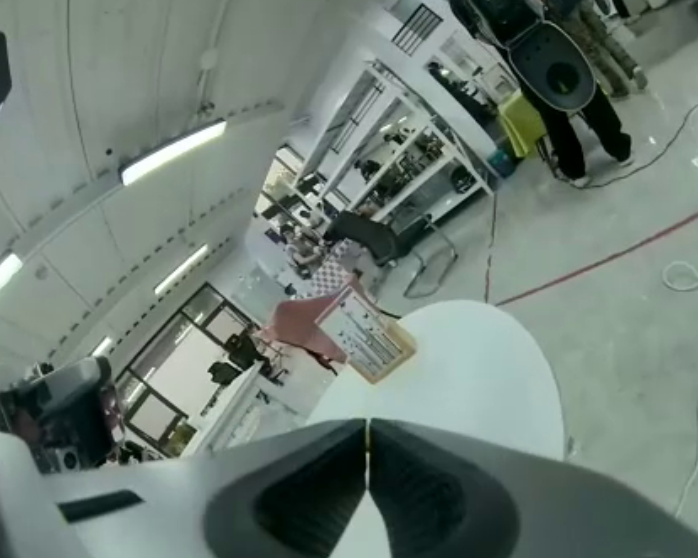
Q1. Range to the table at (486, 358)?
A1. 24 centimetres or so.

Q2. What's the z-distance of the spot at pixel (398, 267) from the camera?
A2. Its depth is about 318 centimetres.

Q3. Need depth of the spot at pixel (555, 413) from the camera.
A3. 14 centimetres.

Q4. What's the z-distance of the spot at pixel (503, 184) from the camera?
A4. 223 centimetres, roughly.

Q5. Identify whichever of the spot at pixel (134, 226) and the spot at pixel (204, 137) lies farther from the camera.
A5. The spot at pixel (134, 226) sits farther back.

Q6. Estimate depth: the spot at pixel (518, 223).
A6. Somewhere near 155 centimetres.

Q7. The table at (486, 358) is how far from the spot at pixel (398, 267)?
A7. It comes to 298 centimetres.

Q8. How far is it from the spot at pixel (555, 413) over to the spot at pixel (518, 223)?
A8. About 181 centimetres, straight-line.

